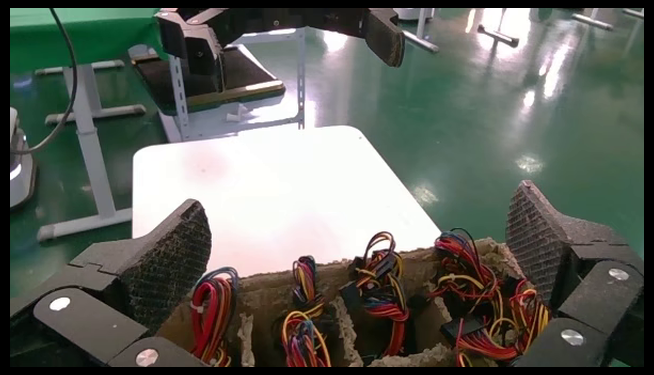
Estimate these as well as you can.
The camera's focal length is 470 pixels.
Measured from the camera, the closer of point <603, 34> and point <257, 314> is point <257, 314>.
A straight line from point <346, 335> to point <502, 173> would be 1.936 meters long.
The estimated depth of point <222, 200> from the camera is 0.940 meters.
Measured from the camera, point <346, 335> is 0.429 meters away.
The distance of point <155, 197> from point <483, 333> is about 0.722 meters.
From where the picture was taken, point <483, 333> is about 0.429 meters away.
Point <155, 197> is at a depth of 0.946 meters.
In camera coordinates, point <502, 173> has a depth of 2.179 meters.
